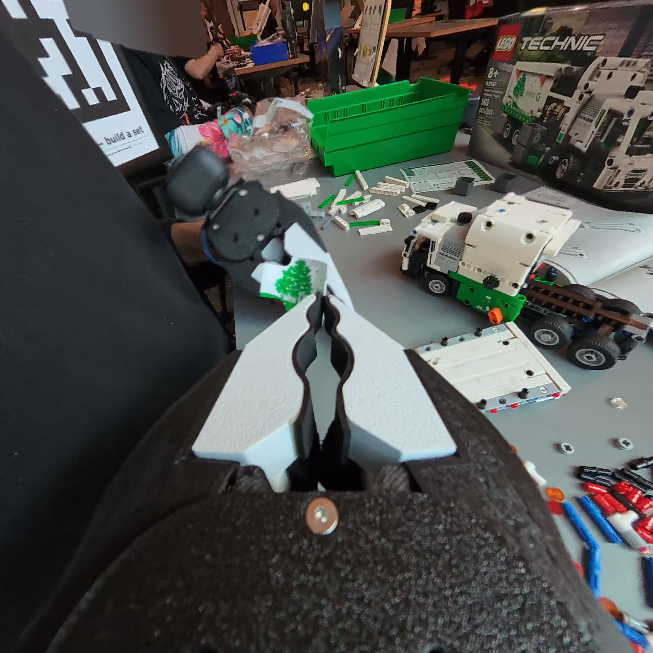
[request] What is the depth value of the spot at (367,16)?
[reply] Maybe 40.0 inches.
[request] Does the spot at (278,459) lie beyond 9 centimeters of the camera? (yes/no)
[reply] No
